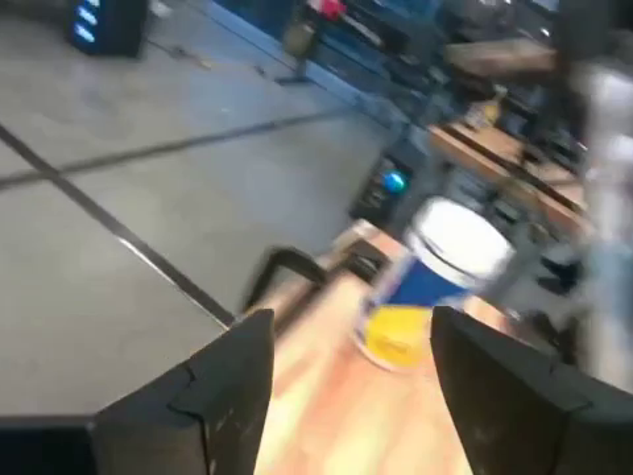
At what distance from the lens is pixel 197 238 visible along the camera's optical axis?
6.562ft

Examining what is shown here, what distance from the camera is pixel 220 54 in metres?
4.308

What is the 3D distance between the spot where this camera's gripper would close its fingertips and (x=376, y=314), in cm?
44.4

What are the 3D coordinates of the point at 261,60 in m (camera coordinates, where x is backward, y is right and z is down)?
(-4.764, -0.609, -1.975)

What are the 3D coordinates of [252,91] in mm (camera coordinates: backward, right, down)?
(-3874, -578, -1318)

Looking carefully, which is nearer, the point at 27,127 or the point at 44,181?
the point at 44,181

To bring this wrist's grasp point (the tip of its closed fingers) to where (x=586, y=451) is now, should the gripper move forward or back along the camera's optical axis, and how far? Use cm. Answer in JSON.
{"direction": "back", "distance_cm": 5.5}

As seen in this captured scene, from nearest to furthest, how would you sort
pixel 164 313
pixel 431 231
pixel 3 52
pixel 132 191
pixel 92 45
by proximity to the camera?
pixel 431 231
pixel 164 313
pixel 132 191
pixel 3 52
pixel 92 45

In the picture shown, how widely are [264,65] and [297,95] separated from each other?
2.263 feet

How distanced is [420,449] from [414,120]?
4.054m

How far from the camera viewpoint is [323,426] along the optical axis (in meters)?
0.452

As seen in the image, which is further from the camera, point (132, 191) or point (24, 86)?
point (24, 86)

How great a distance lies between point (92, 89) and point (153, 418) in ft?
10.305

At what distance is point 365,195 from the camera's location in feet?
8.650

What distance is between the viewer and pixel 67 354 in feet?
4.287

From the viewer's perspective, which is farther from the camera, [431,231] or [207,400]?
[431,231]

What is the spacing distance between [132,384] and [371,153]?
301.0cm

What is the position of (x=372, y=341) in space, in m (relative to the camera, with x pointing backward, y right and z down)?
(-0.550, 0.072, 0.134)

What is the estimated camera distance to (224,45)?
461.6 centimetres

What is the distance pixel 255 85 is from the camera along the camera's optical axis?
404.1 centimetres

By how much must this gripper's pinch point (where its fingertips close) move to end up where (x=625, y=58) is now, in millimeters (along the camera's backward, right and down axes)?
(-74, 123, -98)

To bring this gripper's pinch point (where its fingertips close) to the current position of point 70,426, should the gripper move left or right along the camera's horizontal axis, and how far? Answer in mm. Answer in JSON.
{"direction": "left", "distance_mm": 31}

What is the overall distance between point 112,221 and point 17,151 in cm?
60.0

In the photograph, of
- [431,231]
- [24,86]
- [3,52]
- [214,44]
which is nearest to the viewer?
[431,231]

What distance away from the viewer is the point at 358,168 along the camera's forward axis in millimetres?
3461

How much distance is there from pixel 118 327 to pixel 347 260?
108.8cm

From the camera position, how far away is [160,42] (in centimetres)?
385.8
